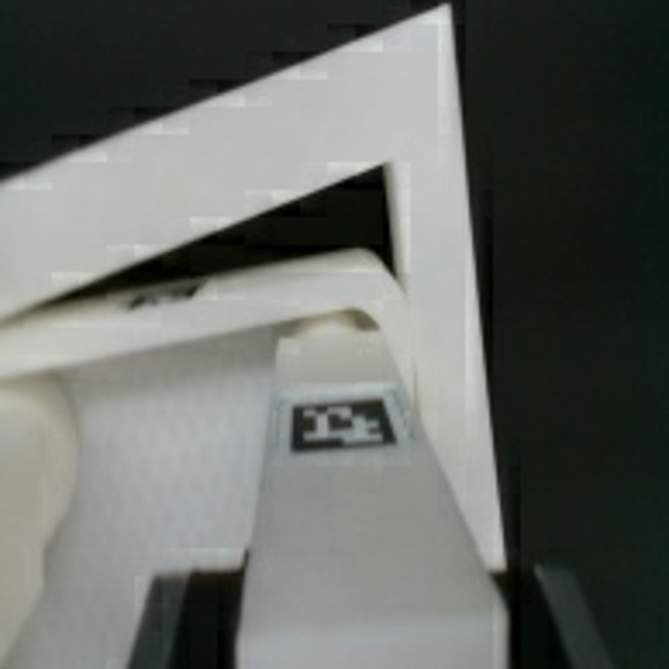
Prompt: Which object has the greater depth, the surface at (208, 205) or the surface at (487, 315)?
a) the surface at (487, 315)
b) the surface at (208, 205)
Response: a

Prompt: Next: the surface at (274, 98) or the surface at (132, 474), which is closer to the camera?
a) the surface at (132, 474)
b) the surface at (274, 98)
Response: b

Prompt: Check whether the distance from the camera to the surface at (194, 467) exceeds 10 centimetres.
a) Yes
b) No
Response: a

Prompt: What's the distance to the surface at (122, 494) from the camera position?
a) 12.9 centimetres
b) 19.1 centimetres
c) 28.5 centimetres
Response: b

